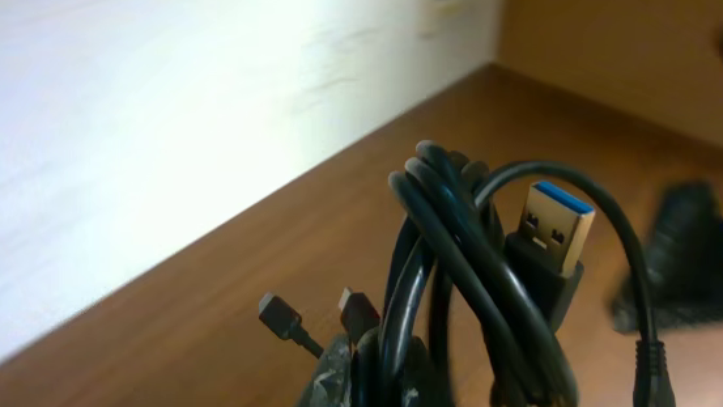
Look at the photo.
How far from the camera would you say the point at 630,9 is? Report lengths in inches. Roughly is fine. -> 28 inches
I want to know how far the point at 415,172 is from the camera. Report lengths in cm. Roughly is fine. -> 10 centimetres
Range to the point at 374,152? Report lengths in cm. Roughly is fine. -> 75 centimetres
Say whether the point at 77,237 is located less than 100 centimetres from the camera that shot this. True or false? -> true
